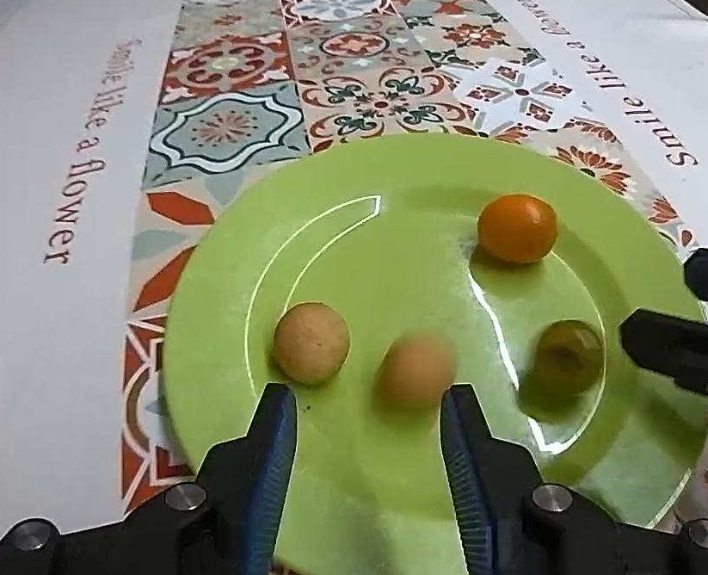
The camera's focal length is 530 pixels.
Given 0.1 m, is the tan fruit at (418, 374) nearer the camera than that?
[a] No
[b] Yes
[a] No
Who's closer to the camera, pixel (172, 411) or pixel (64, 110)?
[a] pixel (64, 110)
[b] pixel (172, 411)
[b] pixel (172, 411)
What's the z-distance of pixel (55, 537) from the camera?
[a] 0.047 m
[b] 0.032 m
[c] 0.022 m
[d] 0.069 m
[d] 0.069 m
How far would I have to move to get from the tan fruit at (418, 374) to pixel (64, 110) in a straight line?
[a] 0.197 m
[b] 0.115 m
[c] 0.575 m
[d] 0.337 m
[d] 0.337 m
